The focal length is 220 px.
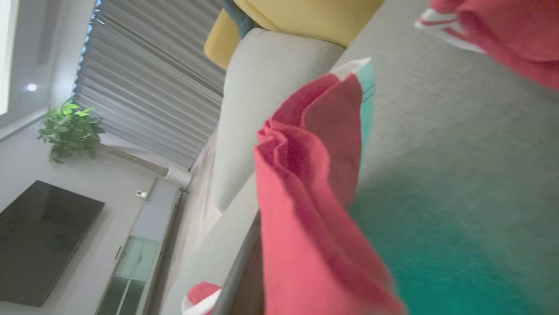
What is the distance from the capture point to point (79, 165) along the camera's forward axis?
8.973ft

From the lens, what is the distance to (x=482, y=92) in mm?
118

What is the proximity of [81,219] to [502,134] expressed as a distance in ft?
10.254

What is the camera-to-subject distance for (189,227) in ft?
7.303

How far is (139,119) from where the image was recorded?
11.582 ft

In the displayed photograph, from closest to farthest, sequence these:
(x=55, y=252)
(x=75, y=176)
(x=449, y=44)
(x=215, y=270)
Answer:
(x=449, y=44) < (x=215, y=270) < (x=55, y=252) < (x=75, y=176)

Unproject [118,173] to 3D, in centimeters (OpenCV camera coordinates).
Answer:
(-230.0, -2.1, 301.5)

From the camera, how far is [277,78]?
56.4 cm

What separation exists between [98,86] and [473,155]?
4.393 m

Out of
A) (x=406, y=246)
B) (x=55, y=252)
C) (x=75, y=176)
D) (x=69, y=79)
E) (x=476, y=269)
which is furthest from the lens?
(x=69, y=79)

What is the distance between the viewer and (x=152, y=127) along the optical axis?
3649mm

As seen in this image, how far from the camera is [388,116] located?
167mm

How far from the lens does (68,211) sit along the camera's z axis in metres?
2.208

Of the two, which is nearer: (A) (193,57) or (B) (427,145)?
(B) (427,145)

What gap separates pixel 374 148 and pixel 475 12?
0.302 ft

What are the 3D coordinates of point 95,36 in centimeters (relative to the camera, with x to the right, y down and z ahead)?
(-254.7, -191.4, 282.5)

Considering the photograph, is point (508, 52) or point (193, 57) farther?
point (193, 57)

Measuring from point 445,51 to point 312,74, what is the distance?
0.353 meters

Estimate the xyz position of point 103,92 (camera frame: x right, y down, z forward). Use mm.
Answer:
(-2717, -1269, 3221)

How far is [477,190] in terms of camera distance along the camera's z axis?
103 mm

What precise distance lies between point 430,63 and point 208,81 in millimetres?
3750

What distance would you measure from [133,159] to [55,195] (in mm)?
1145

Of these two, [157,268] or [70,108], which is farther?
[70,108]
